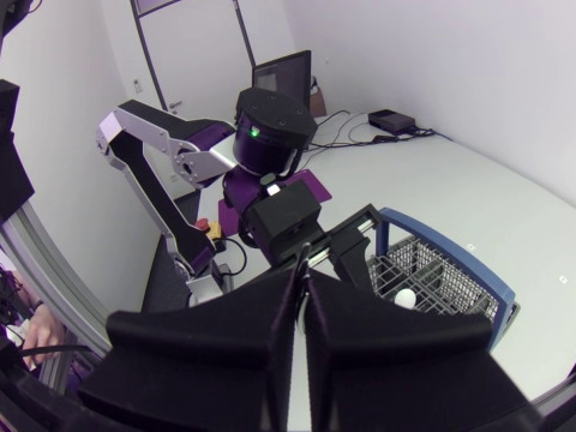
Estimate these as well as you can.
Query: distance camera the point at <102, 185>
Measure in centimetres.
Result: It's roughly 163.0 centimetres from the lens.
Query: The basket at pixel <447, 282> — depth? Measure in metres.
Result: Roughly 0.321 metres from the viewpoint.
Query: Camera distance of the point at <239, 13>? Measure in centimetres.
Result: Estimated at 213.9 centimetres.
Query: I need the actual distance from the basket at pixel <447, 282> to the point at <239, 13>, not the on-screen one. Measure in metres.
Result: I get 2.867 metres.
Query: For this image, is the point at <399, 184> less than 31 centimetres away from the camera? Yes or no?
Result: no
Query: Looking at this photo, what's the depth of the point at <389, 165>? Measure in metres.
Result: I'd say 0.871 metres.
